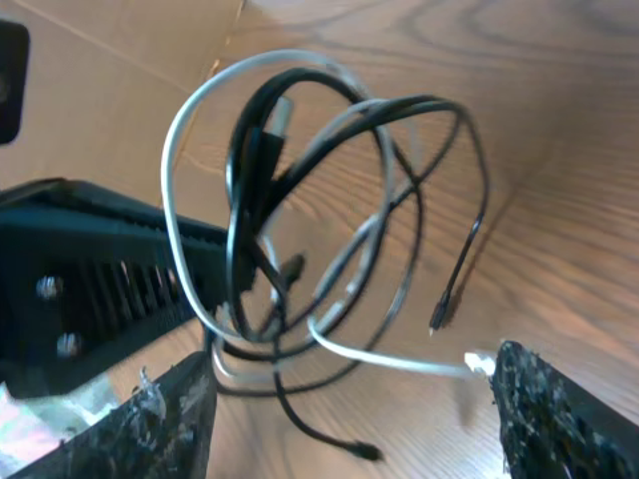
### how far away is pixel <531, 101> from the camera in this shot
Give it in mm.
344 mm

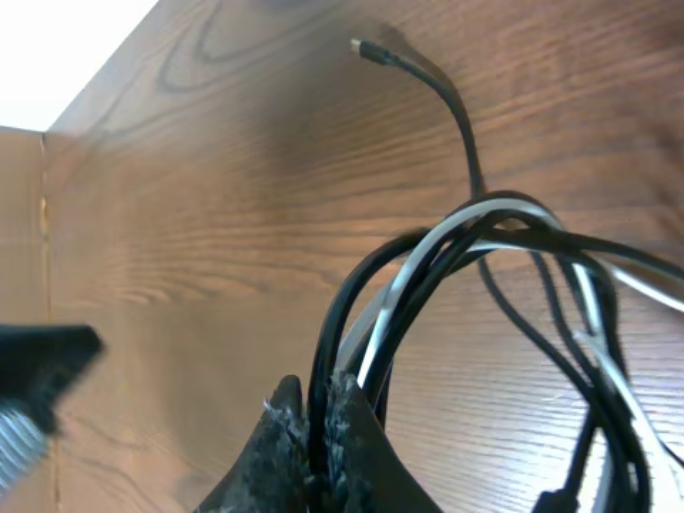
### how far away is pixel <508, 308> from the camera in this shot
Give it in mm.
250 mm

